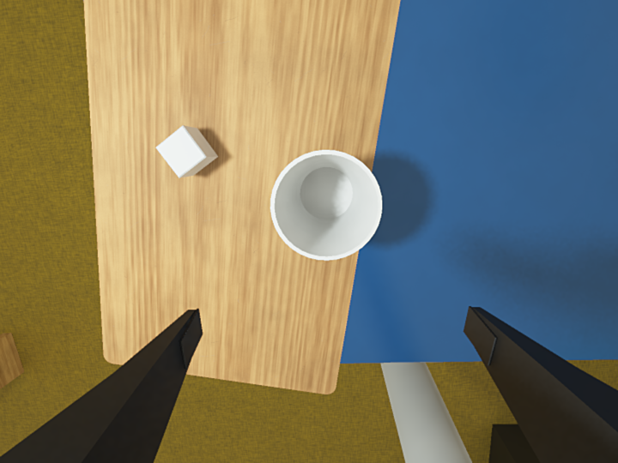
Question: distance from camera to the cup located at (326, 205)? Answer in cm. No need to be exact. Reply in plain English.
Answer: The cup located at (326, 205) is at a depth of 33 centimeters.

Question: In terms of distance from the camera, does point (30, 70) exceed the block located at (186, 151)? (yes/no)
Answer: yes

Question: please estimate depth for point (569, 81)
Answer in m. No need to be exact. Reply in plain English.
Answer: The camera sees point (569, 81) at a depth of 0.29 meters.

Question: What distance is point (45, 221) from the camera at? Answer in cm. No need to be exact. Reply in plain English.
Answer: The z-distance from the camera to point (45, 221) is 105 centimeters.

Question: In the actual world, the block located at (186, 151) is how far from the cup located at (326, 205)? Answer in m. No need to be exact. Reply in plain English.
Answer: Straight-line distance, the block located at (186, 151) to the cup located at (326, 205): 0.15 meters.

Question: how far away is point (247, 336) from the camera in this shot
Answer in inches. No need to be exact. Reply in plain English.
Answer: In camera coordinates, point (247, 336) has a depth of 15 inches.

